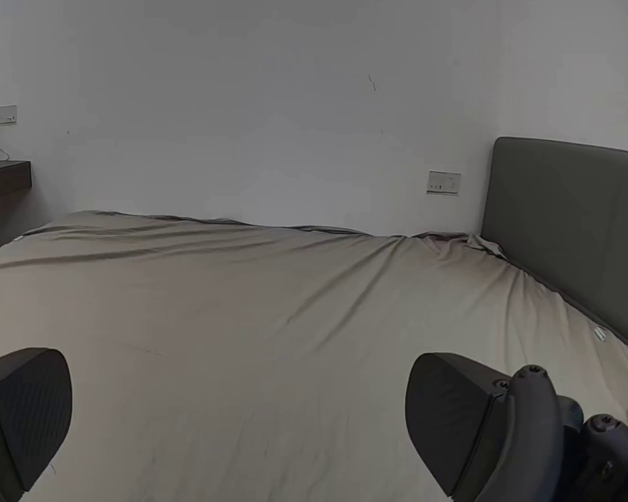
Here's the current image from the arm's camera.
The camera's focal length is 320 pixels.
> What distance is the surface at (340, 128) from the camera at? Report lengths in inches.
Approximately 50.5 inches.
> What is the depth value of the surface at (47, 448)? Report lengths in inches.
The camera is 2.3 inches from the surface at (47, 448).
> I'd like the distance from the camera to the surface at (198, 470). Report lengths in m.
I'd estimate 0.356 meters.
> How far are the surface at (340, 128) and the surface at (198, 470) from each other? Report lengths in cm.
About 125.1 centimeters apart.
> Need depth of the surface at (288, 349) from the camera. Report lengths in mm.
About 643 millimeters.
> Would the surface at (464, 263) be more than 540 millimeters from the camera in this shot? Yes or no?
Yes
